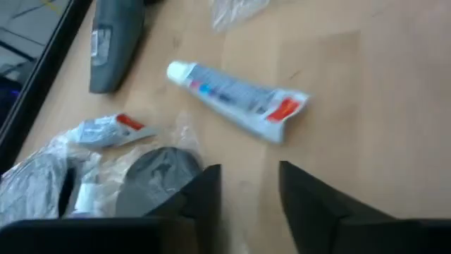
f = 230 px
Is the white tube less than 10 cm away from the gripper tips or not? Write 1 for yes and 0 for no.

1

